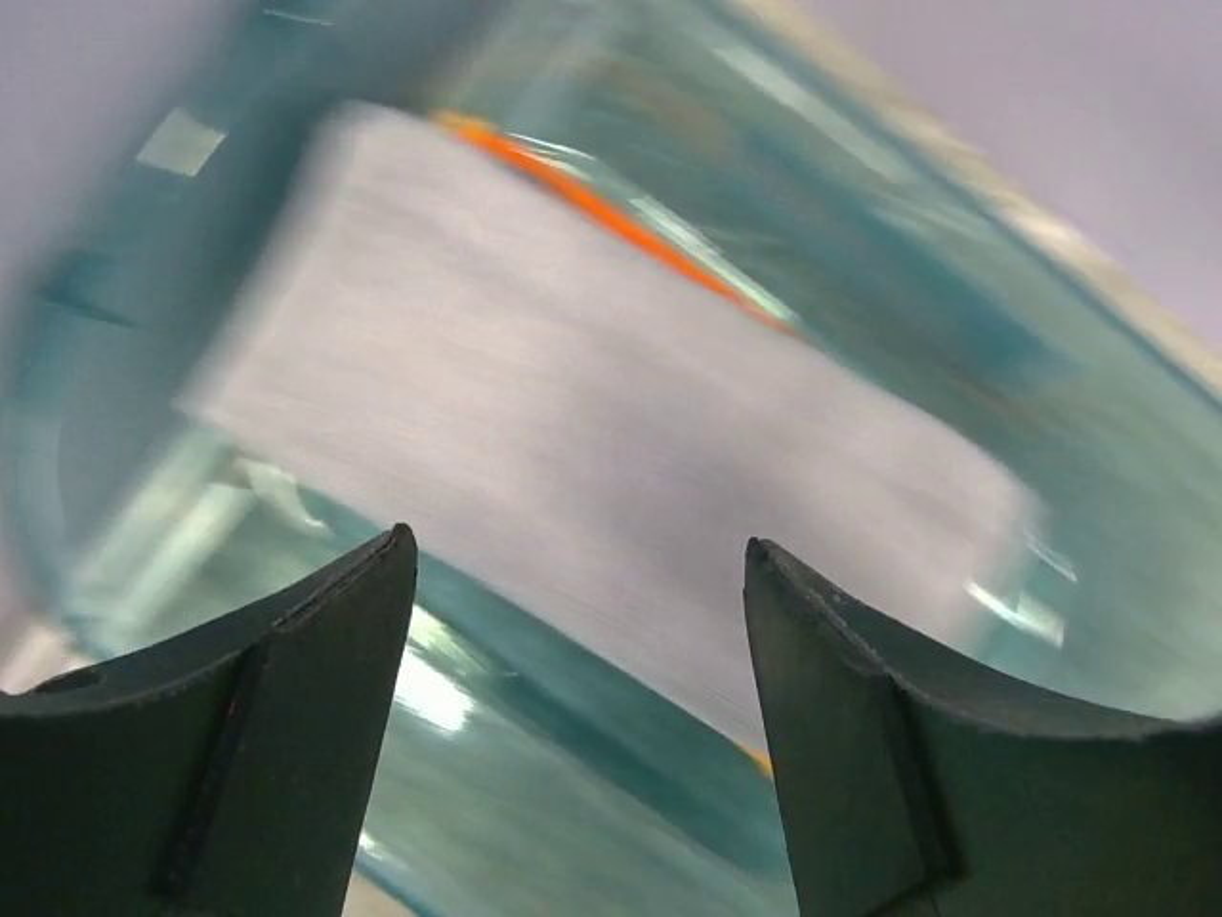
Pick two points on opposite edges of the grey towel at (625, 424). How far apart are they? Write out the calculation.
Real size ≈ 11.8 cm
Edges: (521, 603), (703, 291)
Apparent size = sqrt((703 - 521)^2 + (603 - 291)^2) = 361 px
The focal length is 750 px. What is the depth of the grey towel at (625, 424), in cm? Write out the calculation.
Distance = focal length * real size / apparent size = 750 * 11.8 / 361 = 24.5 cm
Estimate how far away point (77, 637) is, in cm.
28.5
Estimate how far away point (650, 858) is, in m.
0.291
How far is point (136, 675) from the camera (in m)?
0.077
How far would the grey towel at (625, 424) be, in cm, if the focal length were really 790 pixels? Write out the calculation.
Distance = focal length * real size / apparent size = 790 * 11.8 / 361 = 25.8 cm
